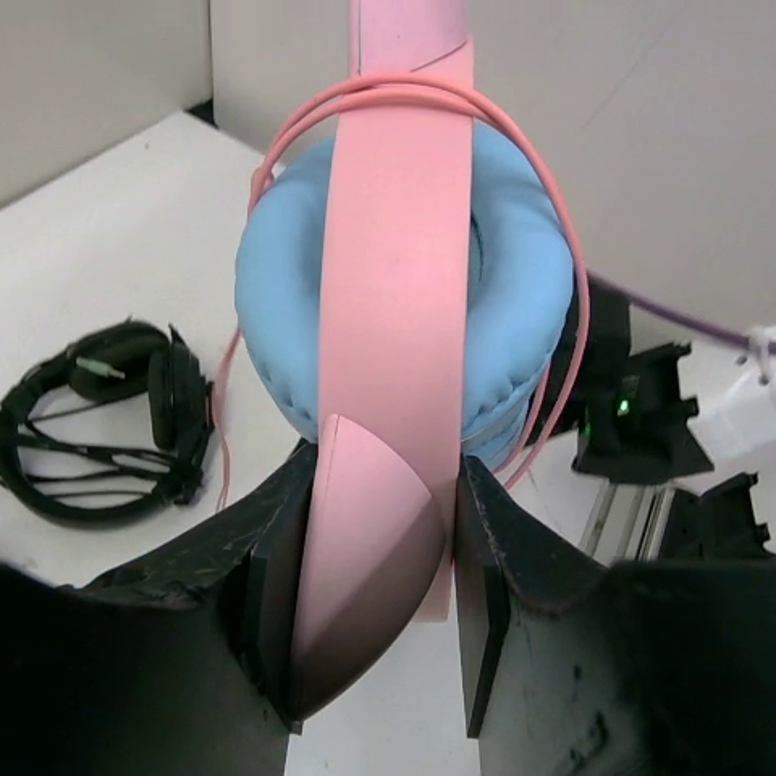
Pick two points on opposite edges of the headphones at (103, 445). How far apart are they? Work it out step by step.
Physical size: about 15.5 cm
Edges: (74, 343), (125, 520)
Size in pixels = sqrt((125 - 74)^2 + (520 - 343)^2) = 184 px
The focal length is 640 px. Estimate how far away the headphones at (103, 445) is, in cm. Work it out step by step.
Distance from the camera = focal length * physical size / size in pixels = 640 * 15.5 / 184 = 53.9 cm
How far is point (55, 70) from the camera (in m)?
0.640
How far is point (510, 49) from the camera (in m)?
0.638
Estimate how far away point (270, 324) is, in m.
0.136
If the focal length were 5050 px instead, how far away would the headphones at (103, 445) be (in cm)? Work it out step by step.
Distance from the camera = focal length * physical size / size in pixels = 5050 * 15.5 / 184 = 425.4 cm
